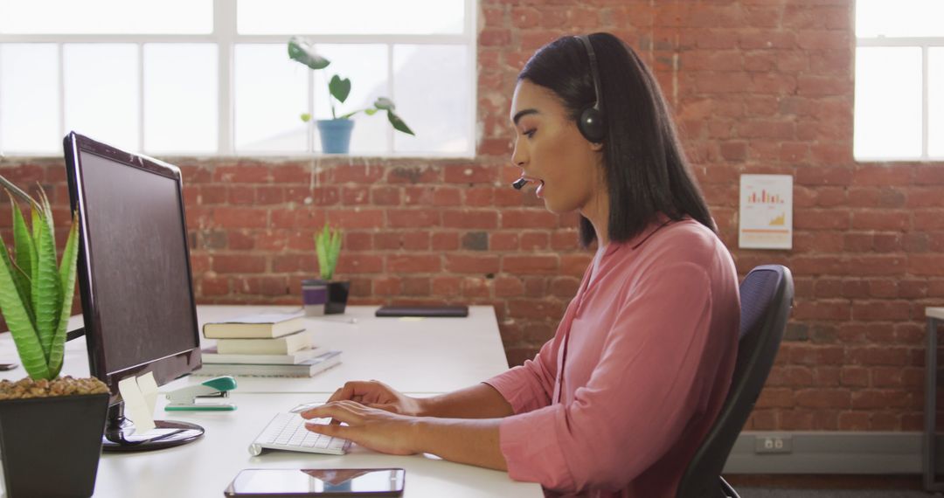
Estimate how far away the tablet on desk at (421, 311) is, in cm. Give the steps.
Endpoints: (375, 311), (469, 311)
Physical size: about 35.0 cm
Size in pixels = 469 - 375 = 94 px
Focal length: about 790 px
Distance from the camera = focal length * physical size / size in pixels = 790 * 35.0 / 94 = 294.1 cm
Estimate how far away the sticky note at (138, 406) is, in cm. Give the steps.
Endpoints: (130, 376), (145, 433)
Physical size: about 8.3 cm
Size in pixels = sqrt((145 - 130)^2 + (433 - 376)^2) = 59 px
Distance from the camera = focal length * physical size / size in pixels = 790 * 8.3 / 59 = 111.1 cm
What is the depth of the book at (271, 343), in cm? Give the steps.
Endpoints: (216, 350), (311, 340)
Physical size: about 21.6 cm
Size in pixels = sqrt((311 - 216)^2 + (350 - 340)^2) = 96 px
Distance from the camera = focal length * physical size / size in pixels = 790 * 21.6 / 96 = 177.8 cm
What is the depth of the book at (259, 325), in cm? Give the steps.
Endpoints: (201, 329), (305, 325)
Physical size: about 23.3 cm
Size in pixels = sqrt((305 - 201)^2 + (329 - 325)^2) = 104 px
Distance from the camera = focal length * physical size / size in pixels = 790 * 23.3 / 104 = 177.0 cm
